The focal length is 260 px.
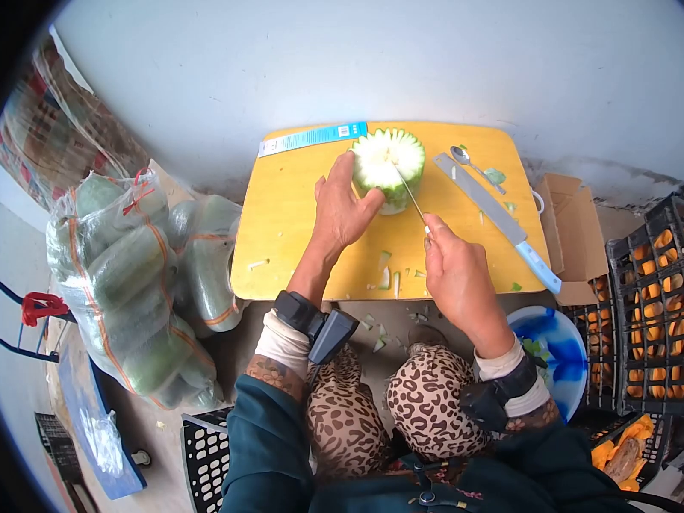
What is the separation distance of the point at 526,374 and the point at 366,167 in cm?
32.6

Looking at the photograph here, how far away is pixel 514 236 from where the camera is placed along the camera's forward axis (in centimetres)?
39.4

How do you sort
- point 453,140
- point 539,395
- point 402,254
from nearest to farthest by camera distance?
point 539,395 < point 402,254 < point 453,140

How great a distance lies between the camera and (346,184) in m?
0.315

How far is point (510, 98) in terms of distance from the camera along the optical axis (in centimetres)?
43.8

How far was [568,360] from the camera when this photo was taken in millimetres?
484

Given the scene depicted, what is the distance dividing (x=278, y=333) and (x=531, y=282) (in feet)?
1.364

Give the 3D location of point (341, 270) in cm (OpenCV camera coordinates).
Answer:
(-0.1, 2.2, 43.0)

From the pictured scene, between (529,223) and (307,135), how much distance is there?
501 mm

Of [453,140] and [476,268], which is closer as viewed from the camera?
[476,268]

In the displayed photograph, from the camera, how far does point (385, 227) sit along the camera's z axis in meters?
0.444

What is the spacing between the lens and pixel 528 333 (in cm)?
59.8

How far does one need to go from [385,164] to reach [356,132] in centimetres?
23.3

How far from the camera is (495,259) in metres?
0.395

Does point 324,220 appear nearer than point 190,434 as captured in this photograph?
Yes

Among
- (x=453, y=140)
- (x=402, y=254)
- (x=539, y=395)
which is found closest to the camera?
(x=539, y=395)

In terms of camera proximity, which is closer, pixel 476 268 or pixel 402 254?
pixel 476 268

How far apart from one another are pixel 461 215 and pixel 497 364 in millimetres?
298

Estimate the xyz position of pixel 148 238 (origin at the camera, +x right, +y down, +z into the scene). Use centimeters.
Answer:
(-37.2, -3.7, 40.1)

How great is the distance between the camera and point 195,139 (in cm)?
61.8

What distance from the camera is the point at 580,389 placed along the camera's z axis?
0.411 meters

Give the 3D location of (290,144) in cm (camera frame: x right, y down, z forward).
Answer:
(-12.0, -24.9, 54.2)

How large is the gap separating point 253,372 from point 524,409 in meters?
0.304
